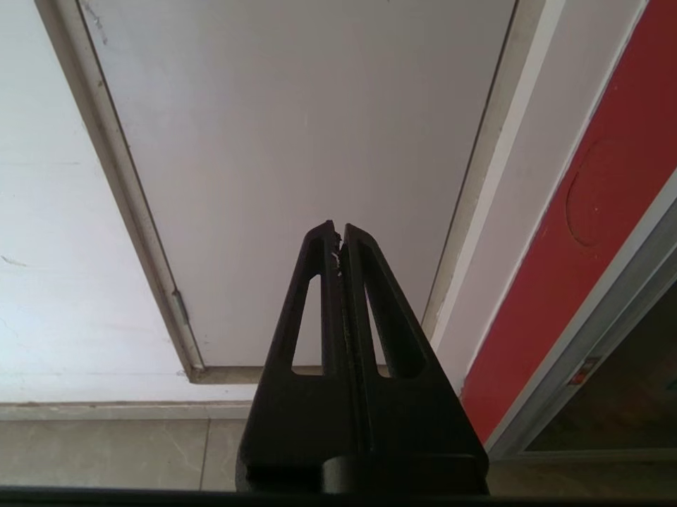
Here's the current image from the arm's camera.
Prompt: What depth does the camera see the floor at pixel (56,450) at?
Response: It's 943 millimetres away.

Prompt: What depth would a depth sensor at the camera report for the spot at pixel (611,69)?
Response: That's 531 millimetres.

Prompt: Identify the one closer to the camera: the spot at pixel (472,224) or the spot at pixel (179,33).
Response: Should be the spot at pixel (179,33).

Prompt: the camera and the spot at pixel (497,213) less than 1600 millimetres apart?
Response: yes

Prompt: Estimate depth: the spot at pixel (587,84).
Response: About 543 millimetres.

